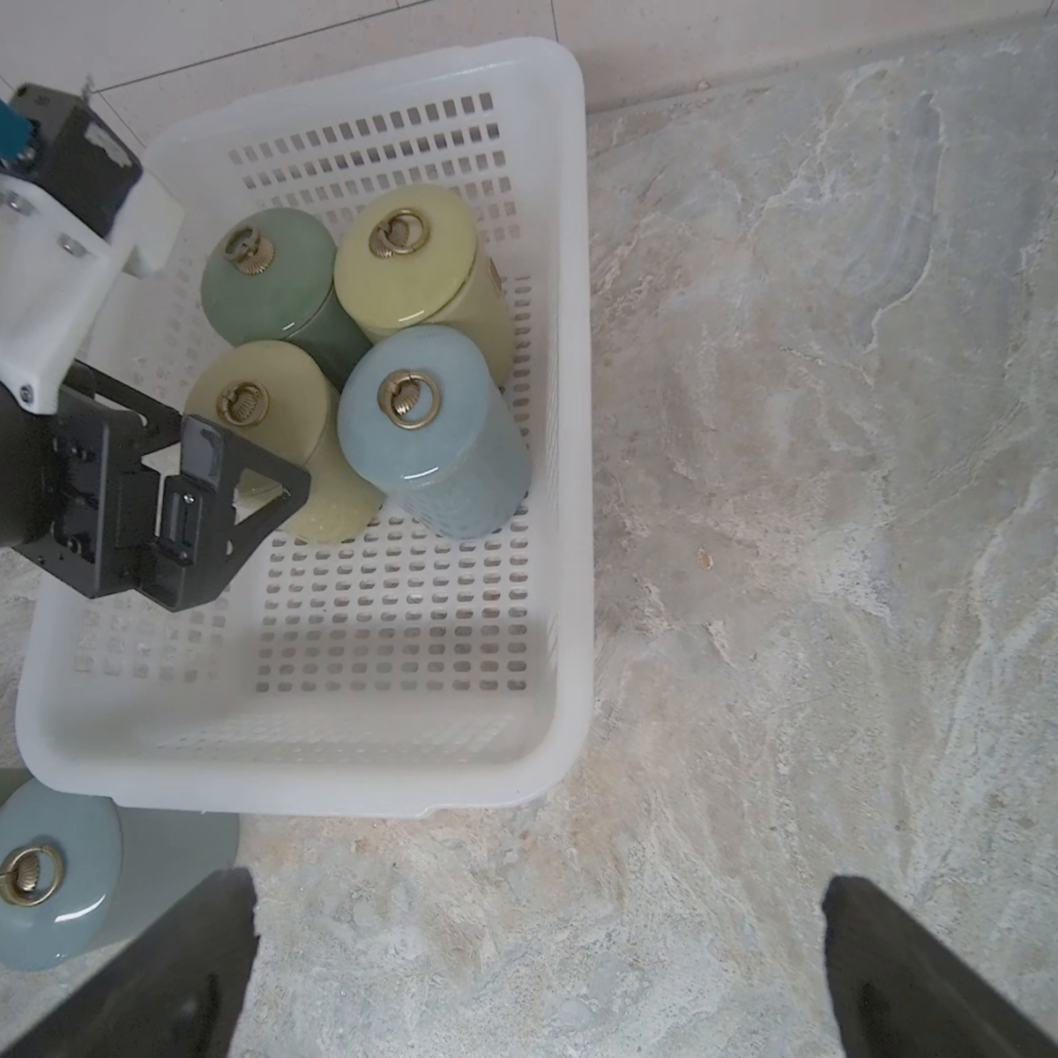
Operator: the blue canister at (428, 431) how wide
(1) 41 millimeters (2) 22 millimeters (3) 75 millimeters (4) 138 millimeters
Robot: 3
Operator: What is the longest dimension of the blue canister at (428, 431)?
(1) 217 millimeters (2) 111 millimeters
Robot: 2
